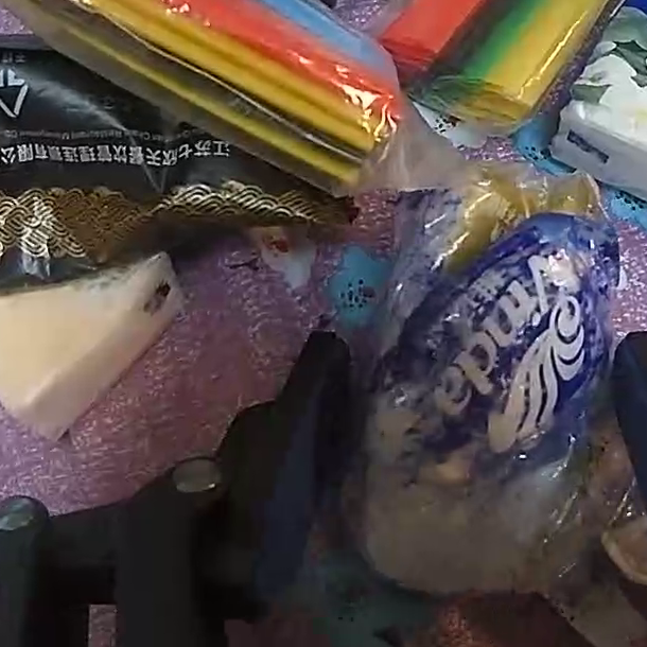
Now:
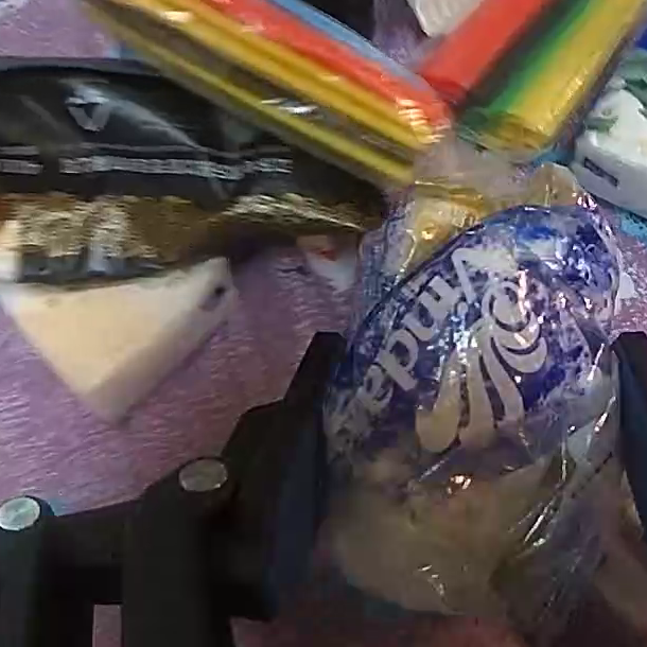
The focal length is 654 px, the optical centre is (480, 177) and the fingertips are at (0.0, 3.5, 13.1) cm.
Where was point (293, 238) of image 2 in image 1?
[241, 229]
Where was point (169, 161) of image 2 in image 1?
[97, 148]
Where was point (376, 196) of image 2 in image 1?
[329, 183]
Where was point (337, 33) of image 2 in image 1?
out of view
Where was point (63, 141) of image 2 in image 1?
out of view
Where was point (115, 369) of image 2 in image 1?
[52, 381]
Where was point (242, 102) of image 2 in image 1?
[161, 85]
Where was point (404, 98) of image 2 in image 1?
[352, 74]
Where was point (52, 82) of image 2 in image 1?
out of view
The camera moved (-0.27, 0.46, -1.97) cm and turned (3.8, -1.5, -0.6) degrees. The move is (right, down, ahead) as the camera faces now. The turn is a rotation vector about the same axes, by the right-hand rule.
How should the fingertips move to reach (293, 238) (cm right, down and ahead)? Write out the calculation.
In image 1: (241, 229)
Lens distortion: too large to triangulate
Depth by eye ~ 16.1 cm
Right of the camera ~ -4.8 cm
Down from the camera ~ 1.5 cm
Offset = (right, down, depth) - fingertips = (-4.8, 1.5, 16.1) - (0.0, 3.5, 13.1) = (-4.8, -2.0, 3.0) cm
Is that point where the fingertips would close? no
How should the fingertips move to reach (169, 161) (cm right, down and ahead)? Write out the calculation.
In image 1: (97, 148)
Lens distortion: too large to triangulate
Depth by eye ~ 13.3 cm
Right of the camera ~ -6.9 cm
Down from the camera ~ -0.3 cm
Offset = (right, down, depth) - fingertips = (-6.9, -0.3, 13.3) - (0.0, 3.5, 13.1) = (-6.9, -3.8, 0.2) cm
Is that point where the fingertips would close? no
